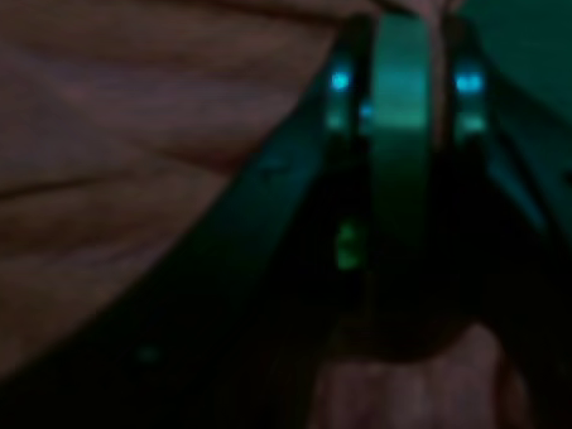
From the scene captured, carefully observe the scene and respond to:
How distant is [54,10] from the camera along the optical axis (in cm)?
14.2

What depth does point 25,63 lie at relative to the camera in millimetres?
143

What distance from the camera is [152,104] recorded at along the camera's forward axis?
139 mm

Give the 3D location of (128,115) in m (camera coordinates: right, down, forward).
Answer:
(-0.029, -0.020, 0.140)

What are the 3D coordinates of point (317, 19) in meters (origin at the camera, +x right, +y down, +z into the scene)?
(0.006, -0.038, 0.133)

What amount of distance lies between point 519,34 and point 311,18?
0.170 feet

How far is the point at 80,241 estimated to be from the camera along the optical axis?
14.4 centimetres

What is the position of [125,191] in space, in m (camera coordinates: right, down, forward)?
(-0.029, -0.005, 0.140)

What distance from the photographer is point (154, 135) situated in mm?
139

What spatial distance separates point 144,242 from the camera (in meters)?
0.142

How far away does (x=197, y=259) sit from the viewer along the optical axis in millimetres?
73

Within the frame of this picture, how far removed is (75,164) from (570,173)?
0.096 meters

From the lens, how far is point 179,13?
0.455 feet

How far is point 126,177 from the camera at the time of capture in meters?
0.140
